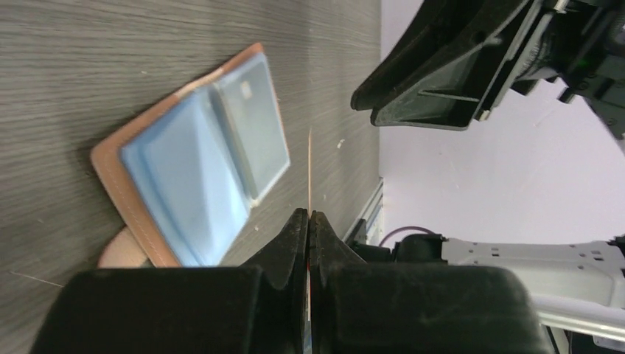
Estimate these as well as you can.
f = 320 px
The point at <31, 324> or the point at <587, 82>: which one is nearer the camera?
The point at <31, 324>
The point at <200, 299> is how far from the camera? Measure in centimeters.
Approximately 3.2 cm
The point at <489, 25>: more than 10 cm from the lens or not? Yes or no?
Yes
Ranking the point at <82, 214> and the point at <568, 23> by distance from the camera, which comes out farther?
The point at <568, 23>
Tell me how far into the scene the point at <600, 318> sits, measured from the camera. Measure in centimeters.
Approximately 62.7 cm
Based on this photo, what's the distance between the point at <587, 82> and the point at <82, 214>? Measure in centimeters.
Approximately 34.9 cm
Kindly provide the distance between the point at <600, 318> and the point at <489, 25>. Measure in centimeters.
Approximately 73.8 cm
dist the point at <568, 23> to the point at <200, 299>? Measure in centimeters.
Approximately 33.6 cm
